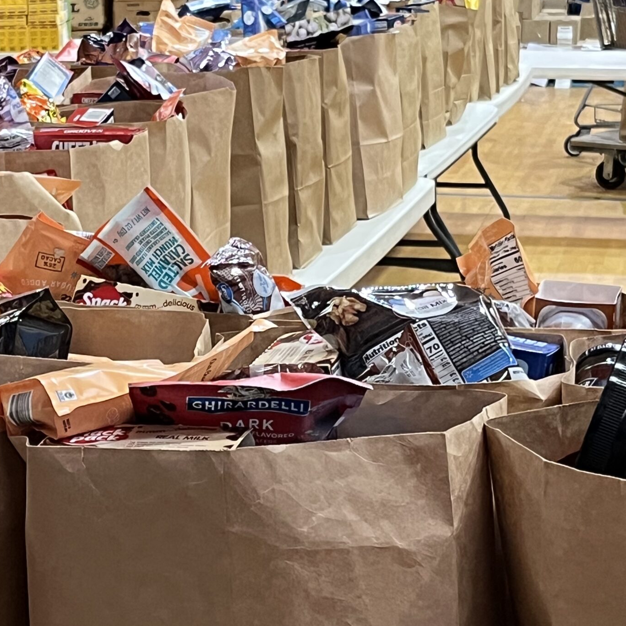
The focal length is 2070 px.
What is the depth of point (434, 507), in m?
1.394
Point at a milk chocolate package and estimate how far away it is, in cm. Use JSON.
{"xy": [413, 326], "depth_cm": 168.9}
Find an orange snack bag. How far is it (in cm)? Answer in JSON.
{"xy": [101, 390], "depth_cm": 150.7}
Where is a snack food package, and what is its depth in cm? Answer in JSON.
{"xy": [253, 405], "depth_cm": 148.2}
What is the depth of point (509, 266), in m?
2.039
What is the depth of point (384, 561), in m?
1.396
